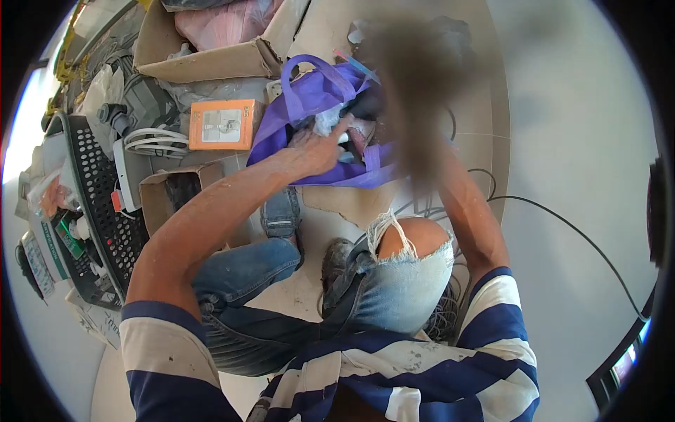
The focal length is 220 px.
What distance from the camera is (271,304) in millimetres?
727

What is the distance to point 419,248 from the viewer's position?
20.9cm

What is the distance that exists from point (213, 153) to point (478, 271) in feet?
2.114

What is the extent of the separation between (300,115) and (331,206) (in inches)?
13.09

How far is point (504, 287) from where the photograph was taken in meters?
0.204

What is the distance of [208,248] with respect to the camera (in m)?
0.199

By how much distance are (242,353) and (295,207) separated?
38.5 cm

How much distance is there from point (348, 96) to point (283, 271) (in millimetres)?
386

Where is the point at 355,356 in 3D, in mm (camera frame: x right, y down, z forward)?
(23, 167, 213)

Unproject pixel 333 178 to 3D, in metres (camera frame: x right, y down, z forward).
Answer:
(-0.003, -0.066, 0.404)

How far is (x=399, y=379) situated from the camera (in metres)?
0.170

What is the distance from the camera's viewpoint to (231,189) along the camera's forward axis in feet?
0.760

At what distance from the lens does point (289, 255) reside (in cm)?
51.4

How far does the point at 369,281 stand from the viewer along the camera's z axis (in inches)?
9.94

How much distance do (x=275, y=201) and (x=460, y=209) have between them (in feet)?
1.454

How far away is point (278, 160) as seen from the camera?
0.296 m

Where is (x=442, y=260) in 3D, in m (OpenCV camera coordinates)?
(0.117, 0.051, 0.211)

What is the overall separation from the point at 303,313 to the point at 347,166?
0.603 metres
